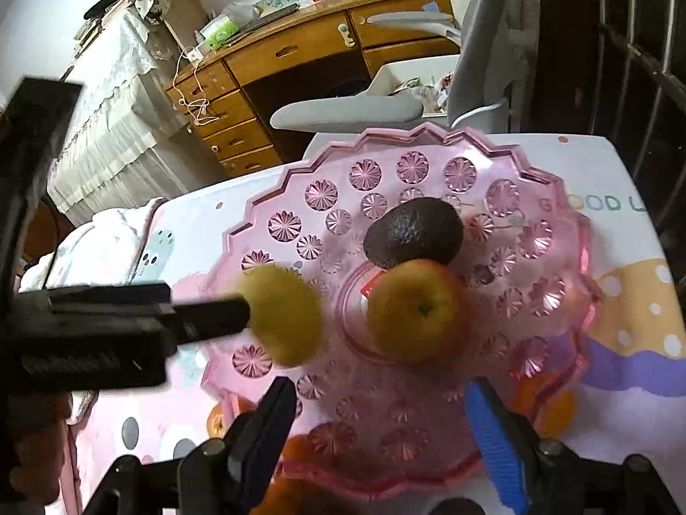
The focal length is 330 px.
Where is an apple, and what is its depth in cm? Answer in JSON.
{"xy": [416, 318], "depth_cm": 18.7}
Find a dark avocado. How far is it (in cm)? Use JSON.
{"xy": [422, 229], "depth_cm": 21.3}
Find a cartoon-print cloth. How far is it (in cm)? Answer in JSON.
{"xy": [634, 402], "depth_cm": 16.9}
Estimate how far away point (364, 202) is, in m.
0.280
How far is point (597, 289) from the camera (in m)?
0.148
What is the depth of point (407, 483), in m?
0.133
